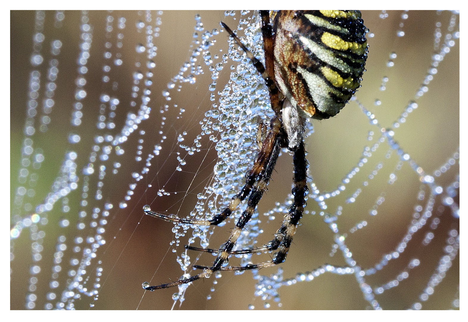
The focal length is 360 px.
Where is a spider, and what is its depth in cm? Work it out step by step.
Position in the image: (296, 96)
Endpoints: (207, 276), (335, 10)
Apparent size = sqrt((335 - 207)^2 + (276 - 10)^2) = 295 px
Physical size ≈ 2.9 cm
Distance = focal length * physical size / apparent size = 360 * 2.9 / 295 = 3.5 cm
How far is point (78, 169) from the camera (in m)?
0.05
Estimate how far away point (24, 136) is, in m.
0.05
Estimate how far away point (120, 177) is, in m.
0.06
